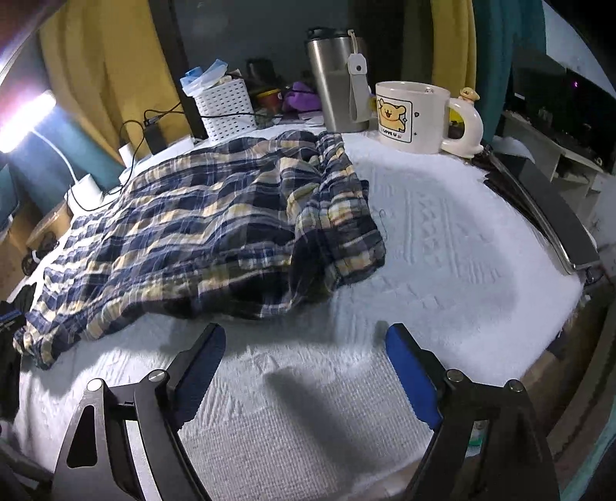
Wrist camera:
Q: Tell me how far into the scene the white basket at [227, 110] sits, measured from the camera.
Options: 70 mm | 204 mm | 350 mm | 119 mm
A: 350 mm
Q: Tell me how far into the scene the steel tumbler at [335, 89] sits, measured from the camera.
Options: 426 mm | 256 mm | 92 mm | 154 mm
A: 256 mm
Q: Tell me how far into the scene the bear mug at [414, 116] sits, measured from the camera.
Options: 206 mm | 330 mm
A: 206 mm
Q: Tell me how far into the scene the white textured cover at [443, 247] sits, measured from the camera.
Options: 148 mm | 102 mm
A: 148 mm
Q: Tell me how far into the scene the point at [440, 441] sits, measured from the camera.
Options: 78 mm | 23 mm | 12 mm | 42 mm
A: 42 mm
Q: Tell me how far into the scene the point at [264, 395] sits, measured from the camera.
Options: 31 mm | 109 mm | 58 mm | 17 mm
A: 109 mm
